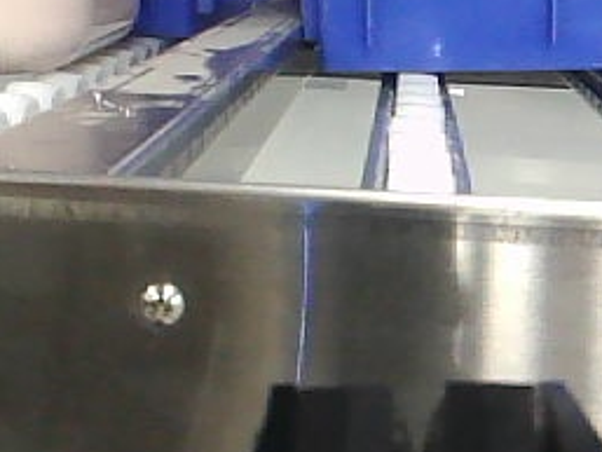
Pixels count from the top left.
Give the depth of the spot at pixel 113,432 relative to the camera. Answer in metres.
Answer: Approximately 0.246 m.
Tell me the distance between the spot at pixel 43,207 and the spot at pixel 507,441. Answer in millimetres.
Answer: Approximately 159 mm.
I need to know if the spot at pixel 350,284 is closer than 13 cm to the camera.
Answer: No.
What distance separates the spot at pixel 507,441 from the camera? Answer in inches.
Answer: Approximately 4.0 in.
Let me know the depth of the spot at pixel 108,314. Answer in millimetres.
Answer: Approximately 243 mm.
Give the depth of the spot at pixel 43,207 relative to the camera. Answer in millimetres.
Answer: Approximately 243 mm.
